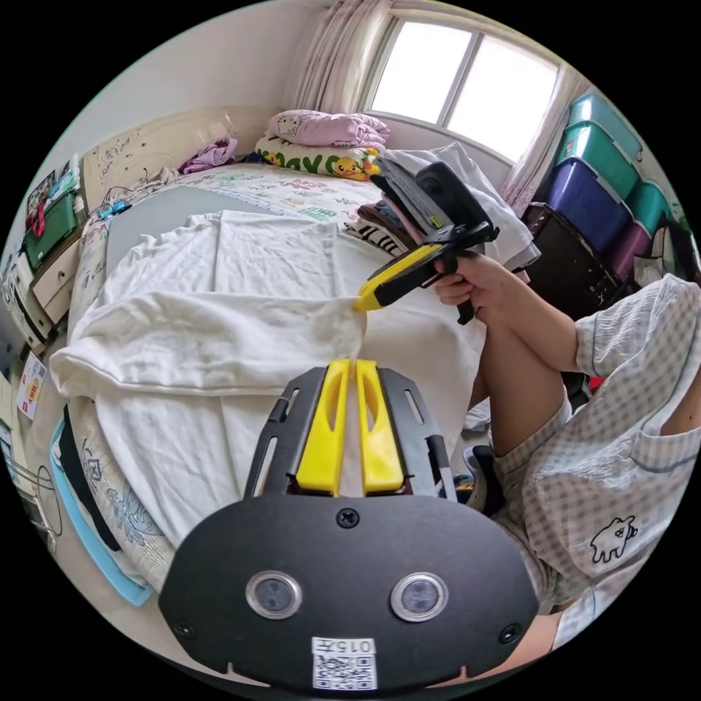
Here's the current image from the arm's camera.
est. distance the point at [286, 326] to the point at [236, 331] (centimetres): 5.8
depth at the point at [422, 466] (centimetres): 6.3
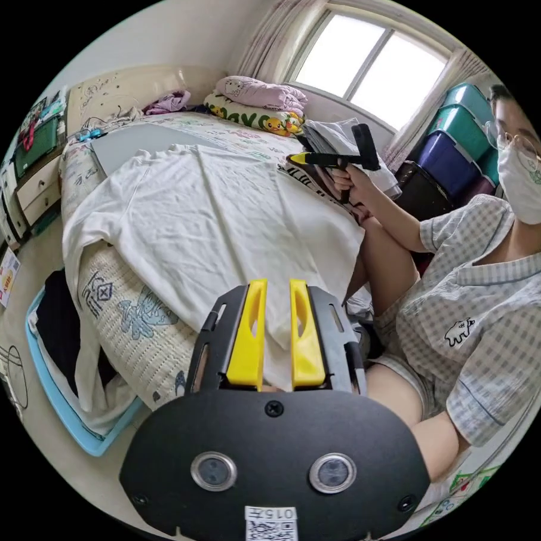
est. distance the point at [337, 151] to the point at [395, 291] (centimetres): 53.3
depth at the point at [395, 291] (centimetres): 46.4
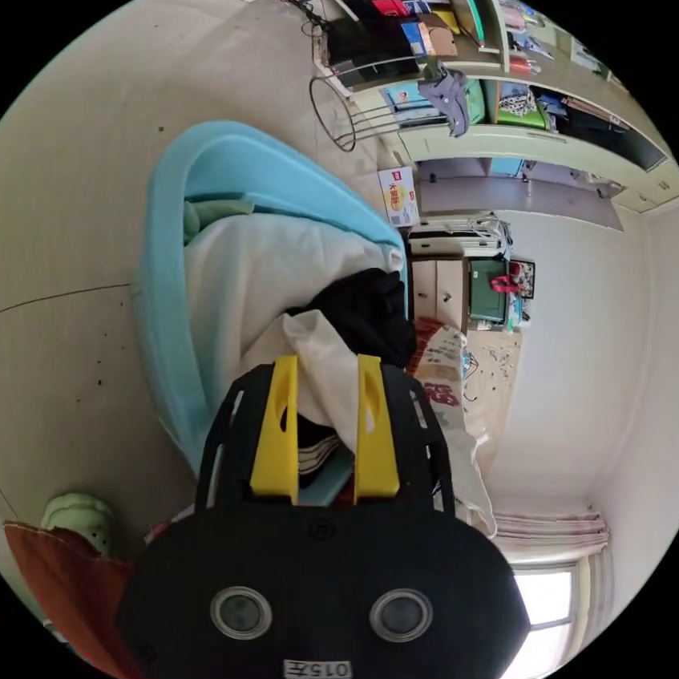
est. distance the point at [402, 467] to the point at [394, 198] (centimetres): 147.5
depth at the point at [513, 372] (centimetres): 176.4
